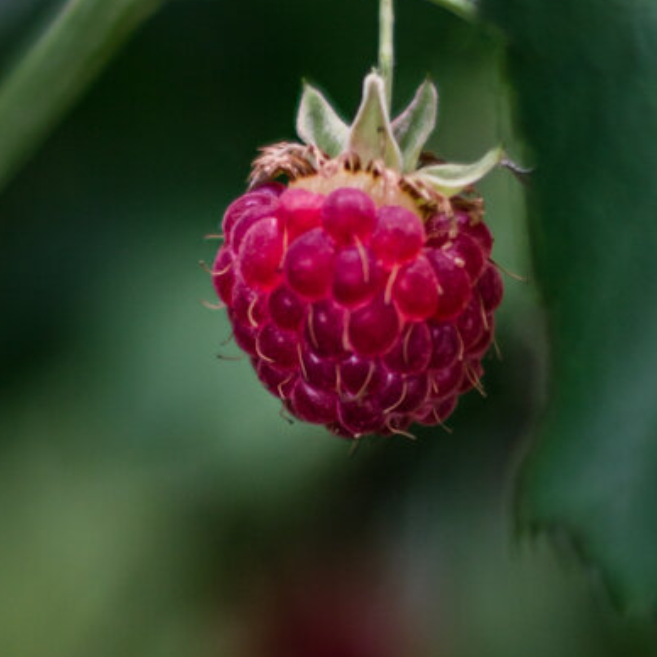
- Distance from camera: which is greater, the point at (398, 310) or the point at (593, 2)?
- The point at (398, 310).
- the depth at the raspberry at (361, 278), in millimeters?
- 140 millimetres.
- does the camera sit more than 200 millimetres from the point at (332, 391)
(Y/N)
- N.
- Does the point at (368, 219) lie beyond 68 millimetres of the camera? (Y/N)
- Y.
